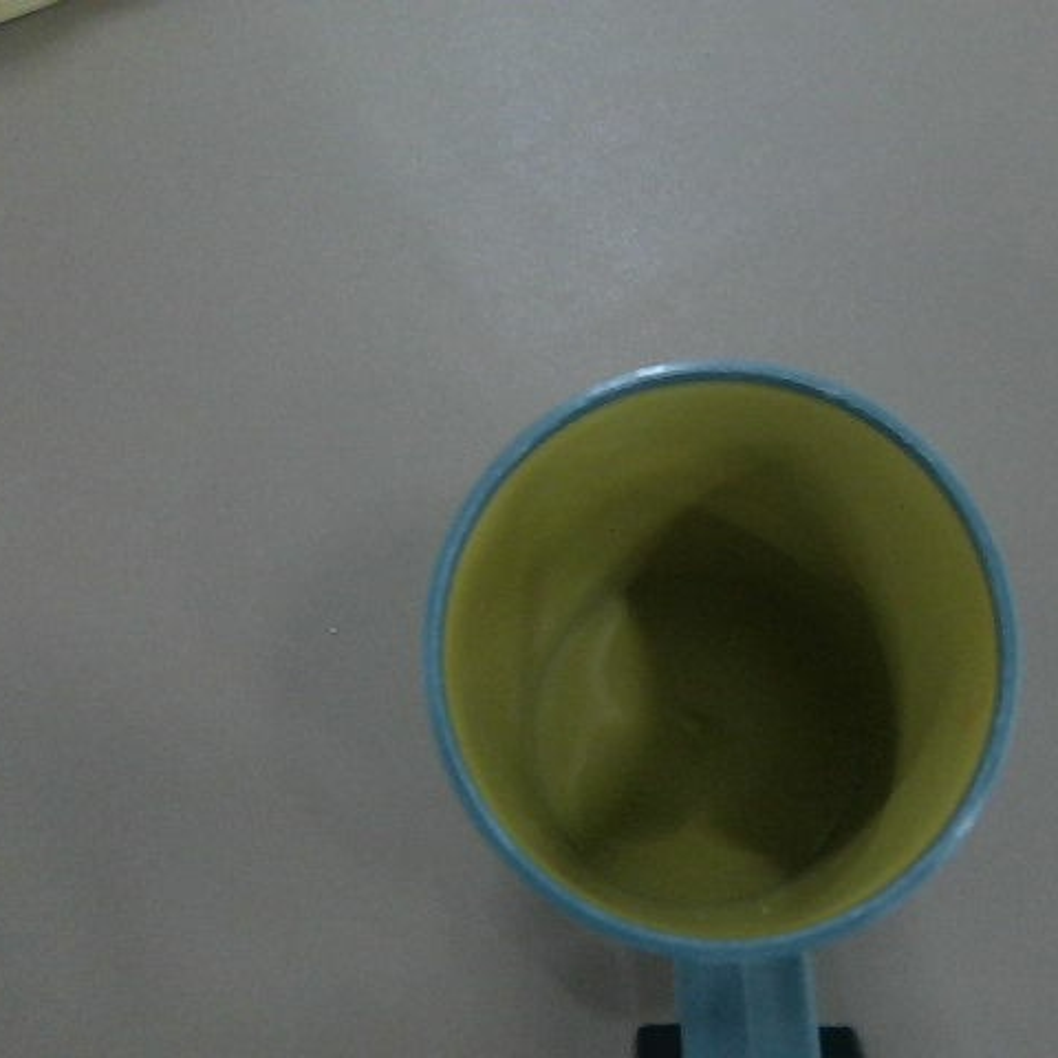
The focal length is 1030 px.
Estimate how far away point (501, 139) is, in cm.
28.5
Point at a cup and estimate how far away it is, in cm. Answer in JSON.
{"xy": [721, 660], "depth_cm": 23.1}
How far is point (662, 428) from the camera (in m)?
0.167
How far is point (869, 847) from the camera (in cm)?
17.0
